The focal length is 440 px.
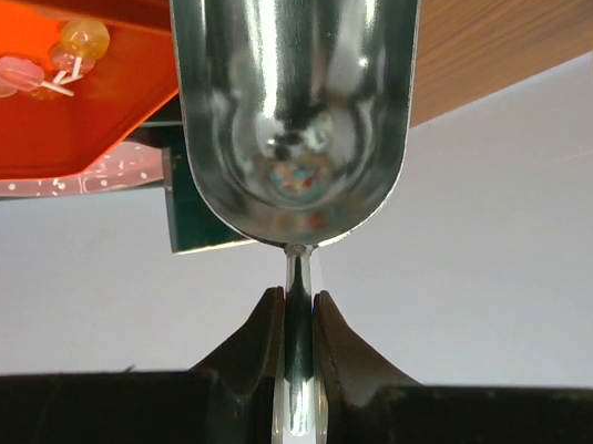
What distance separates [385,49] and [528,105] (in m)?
0.395

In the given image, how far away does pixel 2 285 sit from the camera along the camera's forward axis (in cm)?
49.8

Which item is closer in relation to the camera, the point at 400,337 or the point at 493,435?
the point at 493,435

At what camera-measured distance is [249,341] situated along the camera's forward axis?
0.085 meters

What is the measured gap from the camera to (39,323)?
1.687ft

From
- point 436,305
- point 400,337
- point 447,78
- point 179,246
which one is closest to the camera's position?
point 179,246

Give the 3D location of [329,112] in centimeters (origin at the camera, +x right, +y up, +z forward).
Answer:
(0.9, 3.0, 12.0)

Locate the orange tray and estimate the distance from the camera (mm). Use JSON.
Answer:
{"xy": [104, 128], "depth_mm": 233}

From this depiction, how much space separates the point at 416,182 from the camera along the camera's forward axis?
0.567 metres

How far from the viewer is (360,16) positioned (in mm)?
107

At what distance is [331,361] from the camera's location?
74mm

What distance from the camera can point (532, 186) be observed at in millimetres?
442

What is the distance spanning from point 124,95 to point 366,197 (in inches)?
5.68

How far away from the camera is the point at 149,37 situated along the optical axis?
182 mm

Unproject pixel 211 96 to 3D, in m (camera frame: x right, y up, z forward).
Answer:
(-0.023, 0.034, 0.117)

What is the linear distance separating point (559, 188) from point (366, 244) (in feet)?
0.954

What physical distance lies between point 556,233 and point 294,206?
400mm

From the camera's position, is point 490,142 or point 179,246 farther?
point 490,142

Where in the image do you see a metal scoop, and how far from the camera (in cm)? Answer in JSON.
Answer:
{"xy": [294, 84], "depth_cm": 11.7}
